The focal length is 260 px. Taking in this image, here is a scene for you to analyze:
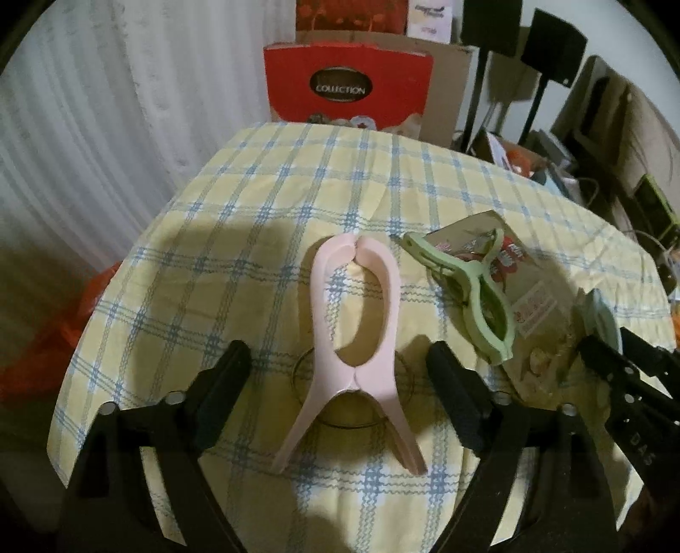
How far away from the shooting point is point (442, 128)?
0.507 metres

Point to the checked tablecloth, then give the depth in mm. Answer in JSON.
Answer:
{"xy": [263, 220], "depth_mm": 163}

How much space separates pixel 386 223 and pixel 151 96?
0.256 meters

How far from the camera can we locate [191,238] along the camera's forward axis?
6.13 inches

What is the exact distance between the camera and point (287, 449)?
85 mm

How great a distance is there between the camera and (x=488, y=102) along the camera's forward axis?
68.5 cm

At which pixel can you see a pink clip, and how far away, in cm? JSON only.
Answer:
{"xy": [355, 339], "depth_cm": 12.0}

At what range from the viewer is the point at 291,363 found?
0.371 feet

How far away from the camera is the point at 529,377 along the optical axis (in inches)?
4.03

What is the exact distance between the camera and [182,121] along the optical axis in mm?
208

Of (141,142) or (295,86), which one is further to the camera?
(295,86)

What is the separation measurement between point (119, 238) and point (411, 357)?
1.363 feet

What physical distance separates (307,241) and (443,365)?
0.100 meters

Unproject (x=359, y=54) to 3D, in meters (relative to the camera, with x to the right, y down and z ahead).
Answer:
(0.039, -0.378, 0.335)

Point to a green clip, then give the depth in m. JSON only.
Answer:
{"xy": [475, 297], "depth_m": 0.116}

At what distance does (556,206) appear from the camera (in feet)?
0.608

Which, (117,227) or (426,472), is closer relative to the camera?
(426,472)

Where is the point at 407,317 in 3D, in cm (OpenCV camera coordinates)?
(3.5, 2.2, 12.6)

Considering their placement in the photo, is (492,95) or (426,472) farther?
(492,95)

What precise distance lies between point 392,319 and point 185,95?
288 mm
